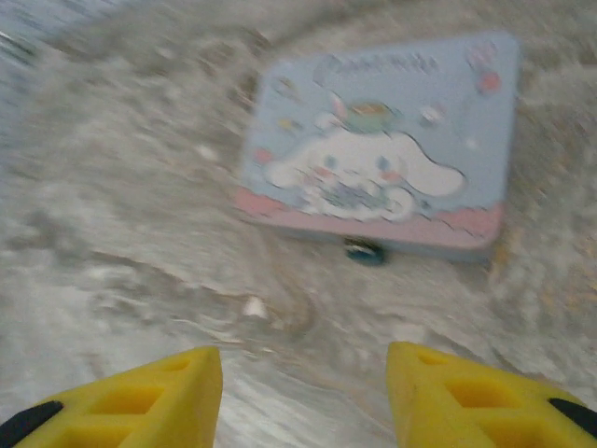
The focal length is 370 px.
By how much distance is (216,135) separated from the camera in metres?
0.40

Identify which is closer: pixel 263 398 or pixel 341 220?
pixel 341 220

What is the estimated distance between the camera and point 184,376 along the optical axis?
0.07 meters

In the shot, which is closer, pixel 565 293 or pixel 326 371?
pixel 565 293

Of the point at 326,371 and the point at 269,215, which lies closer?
the point at 269,215

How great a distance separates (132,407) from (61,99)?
2.105 feet

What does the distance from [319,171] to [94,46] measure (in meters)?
0.52

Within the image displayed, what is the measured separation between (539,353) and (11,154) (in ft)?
2.46

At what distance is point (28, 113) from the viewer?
1.972 ft

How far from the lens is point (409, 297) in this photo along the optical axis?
26.8cm

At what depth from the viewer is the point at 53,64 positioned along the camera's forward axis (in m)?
0.60

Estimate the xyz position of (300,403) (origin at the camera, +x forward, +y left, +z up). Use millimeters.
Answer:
(285, -1, -141)

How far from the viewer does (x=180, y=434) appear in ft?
0.22

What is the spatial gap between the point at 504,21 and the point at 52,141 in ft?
1.96

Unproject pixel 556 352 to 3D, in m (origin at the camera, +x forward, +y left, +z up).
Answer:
(0.222, -0.158, -0.079)

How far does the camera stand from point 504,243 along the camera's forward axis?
0.25m

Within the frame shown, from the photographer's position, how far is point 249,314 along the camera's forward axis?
1.065 feet

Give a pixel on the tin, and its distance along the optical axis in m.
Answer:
(373, 168), 0.223 m
